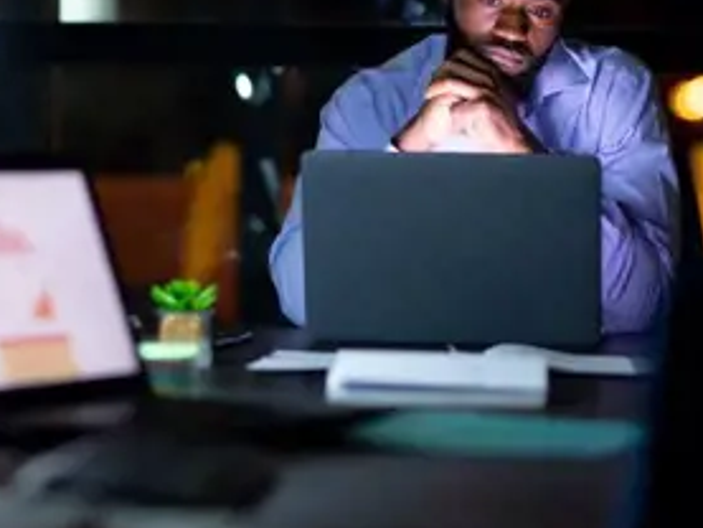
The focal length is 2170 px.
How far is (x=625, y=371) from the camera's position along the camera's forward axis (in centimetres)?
239

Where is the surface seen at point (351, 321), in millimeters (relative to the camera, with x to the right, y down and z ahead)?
(0, 68, 2581)

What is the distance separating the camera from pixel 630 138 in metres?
3.51

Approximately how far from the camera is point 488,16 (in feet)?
11.7

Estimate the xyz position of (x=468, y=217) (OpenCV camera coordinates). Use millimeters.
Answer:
(134, -54, 2488)

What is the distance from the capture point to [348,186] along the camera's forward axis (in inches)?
98.6

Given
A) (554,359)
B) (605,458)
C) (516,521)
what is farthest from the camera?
(554,359)

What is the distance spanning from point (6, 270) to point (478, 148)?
4.08ft

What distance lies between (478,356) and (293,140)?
8.06 ft

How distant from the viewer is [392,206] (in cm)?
250

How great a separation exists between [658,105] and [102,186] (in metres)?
1.40

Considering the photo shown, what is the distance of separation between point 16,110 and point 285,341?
1.94 meters

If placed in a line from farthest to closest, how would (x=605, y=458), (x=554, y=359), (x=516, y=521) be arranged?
(x=554, y=359), (x=605, y=458), (x=516, y=521)

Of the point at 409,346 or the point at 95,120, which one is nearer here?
the point at 409,346

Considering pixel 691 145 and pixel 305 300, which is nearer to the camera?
pixel 305 300

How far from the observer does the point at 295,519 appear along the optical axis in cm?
153

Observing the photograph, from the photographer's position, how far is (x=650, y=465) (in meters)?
1.08

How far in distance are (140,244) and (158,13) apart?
1.71 ft

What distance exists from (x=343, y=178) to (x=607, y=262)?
0.79 m

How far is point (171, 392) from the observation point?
2.27 m

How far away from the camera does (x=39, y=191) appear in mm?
2213

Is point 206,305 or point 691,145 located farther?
point 691,145

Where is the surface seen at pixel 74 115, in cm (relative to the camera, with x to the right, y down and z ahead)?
(-60, -32, 471)
